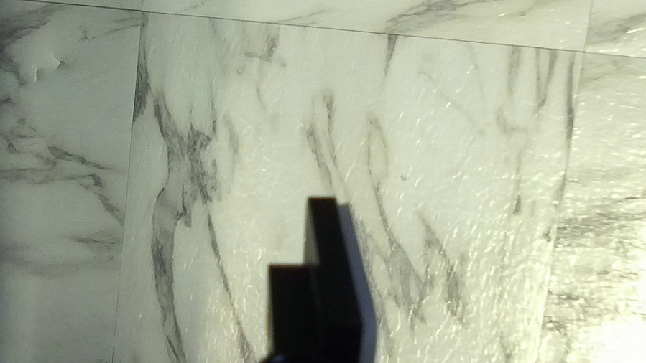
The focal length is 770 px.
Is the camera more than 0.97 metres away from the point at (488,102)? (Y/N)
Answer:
N
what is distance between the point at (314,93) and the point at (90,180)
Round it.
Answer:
roughly 0.17 metres
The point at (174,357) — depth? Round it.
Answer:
roughly 0.57 metres
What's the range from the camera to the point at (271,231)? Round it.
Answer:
roughly 0.56 metres
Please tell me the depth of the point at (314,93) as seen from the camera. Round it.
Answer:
roughly 0.56 metres
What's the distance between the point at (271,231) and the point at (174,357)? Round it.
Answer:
roughly 0.12 metres
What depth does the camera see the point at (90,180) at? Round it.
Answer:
roughly 0.56 metres
